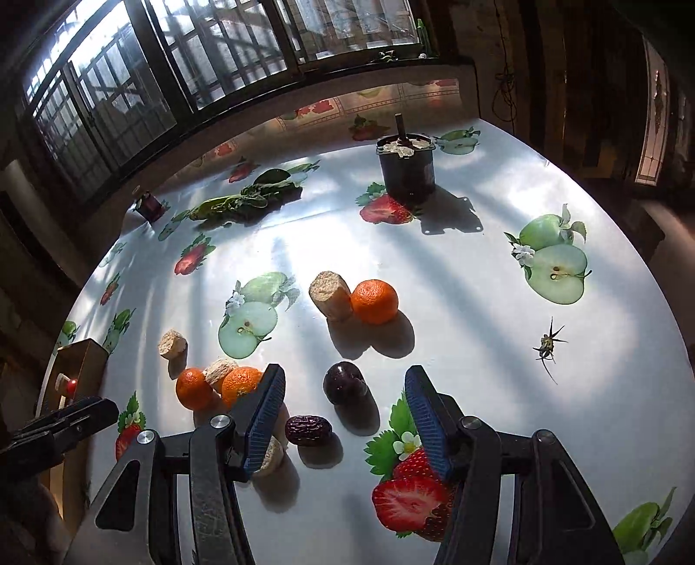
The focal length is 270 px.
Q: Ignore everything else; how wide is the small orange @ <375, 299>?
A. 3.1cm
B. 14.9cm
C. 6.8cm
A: A
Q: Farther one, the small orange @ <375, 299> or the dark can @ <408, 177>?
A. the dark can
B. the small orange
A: A
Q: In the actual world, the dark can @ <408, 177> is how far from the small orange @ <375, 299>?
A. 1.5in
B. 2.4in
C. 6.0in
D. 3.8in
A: C
